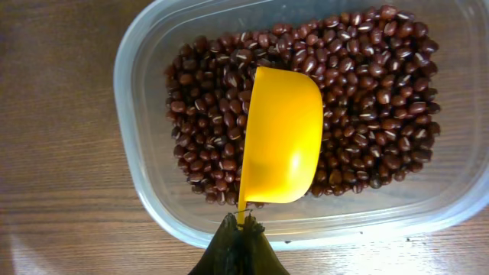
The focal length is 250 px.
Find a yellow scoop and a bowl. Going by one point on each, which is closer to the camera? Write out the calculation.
Yellow scoop: pixel (284, 128), depth ≈ 9.6 cm
Bowl: pixel (418, 205), depth ≈ 17.4 cm
Comparison: 9.6 < 17.4
Closer: yellow scoop
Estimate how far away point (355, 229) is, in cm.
18.2
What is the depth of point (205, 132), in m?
0.14
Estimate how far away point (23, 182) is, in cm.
20.7
